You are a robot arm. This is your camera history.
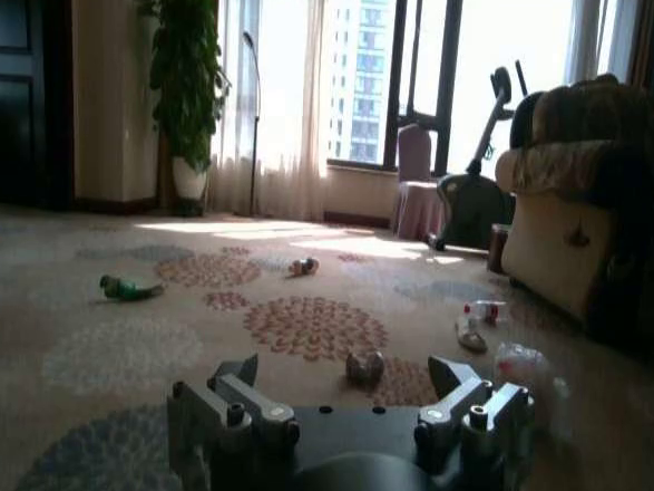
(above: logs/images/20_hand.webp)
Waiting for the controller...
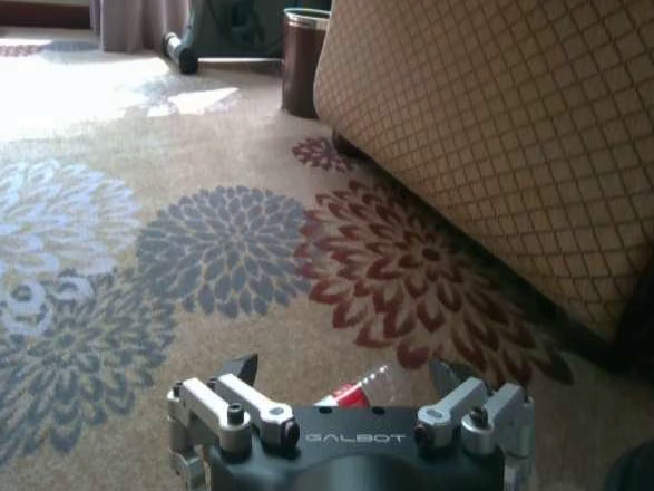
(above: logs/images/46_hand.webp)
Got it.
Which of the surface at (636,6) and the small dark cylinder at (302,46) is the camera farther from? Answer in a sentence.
My answer is the small dark cylinder at (302,46).

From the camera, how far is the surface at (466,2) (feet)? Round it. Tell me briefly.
2 feet from the camera.

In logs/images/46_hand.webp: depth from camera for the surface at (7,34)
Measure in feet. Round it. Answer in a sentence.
I'd estimate 6 feet.

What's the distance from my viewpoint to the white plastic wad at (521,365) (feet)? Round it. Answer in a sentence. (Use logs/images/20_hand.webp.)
I'd say 3 feet.

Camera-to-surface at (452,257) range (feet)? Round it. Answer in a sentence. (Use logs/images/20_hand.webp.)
The surface at (452,257) sits about 10 feet away.

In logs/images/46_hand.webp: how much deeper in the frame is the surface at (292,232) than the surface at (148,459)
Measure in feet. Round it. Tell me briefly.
Something like 1 foot.

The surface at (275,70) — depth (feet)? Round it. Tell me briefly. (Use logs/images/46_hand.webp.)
Somewhere near 6 feet.

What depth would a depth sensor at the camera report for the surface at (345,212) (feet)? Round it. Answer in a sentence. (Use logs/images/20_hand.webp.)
It's about 14 feet away.

